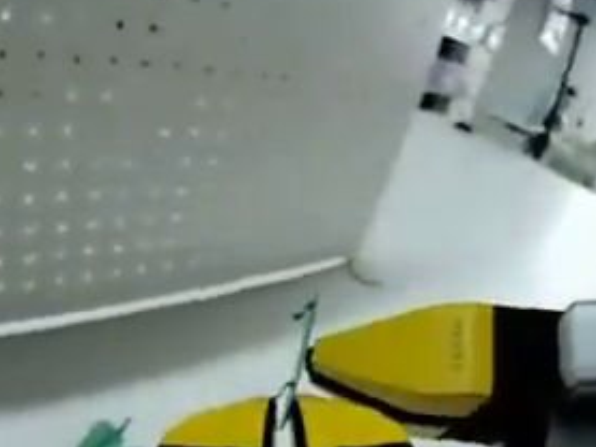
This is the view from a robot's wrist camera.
Estimate the camera's range to the white pegboard at (11, 89). Answer: 9.4in
How far off is pixel (302, 237) from whoever took this picture? Answer: 20.3in
Quick one: depth of pixel (472, 95)? Answer: 173.4in
Quick one: how much further out is pixel (138, 140) than pixel (467, 357)? Answer: 8.6in
how far away is pixel (592, 91) from the camera in this shot Answer: 163.0in
In three-dimensional space, how far apart are the white pegboard at (11, 89) and pixel (472, 95)? Answer: 188.3in
